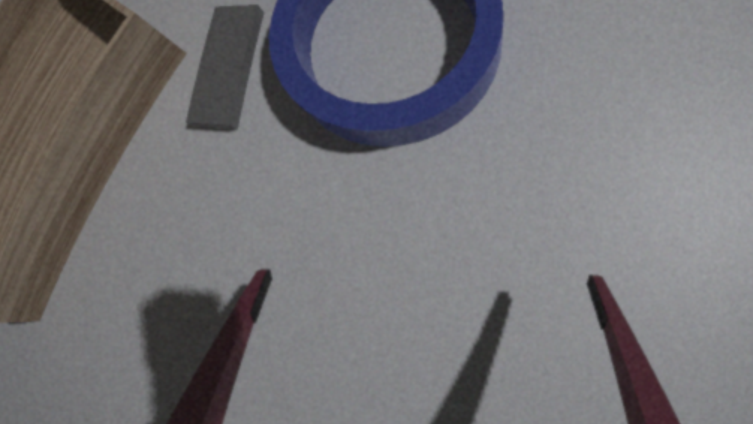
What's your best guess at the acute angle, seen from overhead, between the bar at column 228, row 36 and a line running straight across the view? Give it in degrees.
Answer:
83 deg.
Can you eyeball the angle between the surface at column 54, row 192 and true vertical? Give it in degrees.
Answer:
0 deg.
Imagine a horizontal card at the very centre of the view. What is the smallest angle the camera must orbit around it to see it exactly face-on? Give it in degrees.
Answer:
14 deg.
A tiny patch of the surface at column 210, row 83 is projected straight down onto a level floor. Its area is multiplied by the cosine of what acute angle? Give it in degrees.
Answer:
0 deg.
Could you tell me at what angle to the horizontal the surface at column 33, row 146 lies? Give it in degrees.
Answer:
0 deg.
